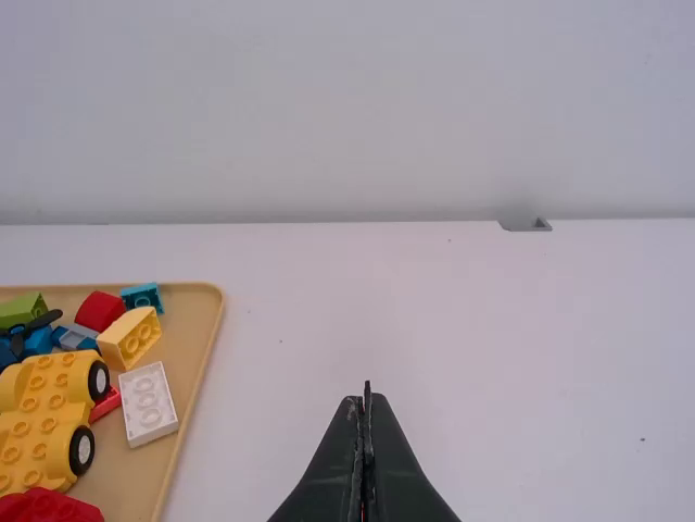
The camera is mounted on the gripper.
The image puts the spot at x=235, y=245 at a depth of 51.4 cm.
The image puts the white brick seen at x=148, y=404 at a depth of 30.3 cm.
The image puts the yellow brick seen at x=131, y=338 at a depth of 34.1 cm.
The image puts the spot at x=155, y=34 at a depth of 45.9 cm.
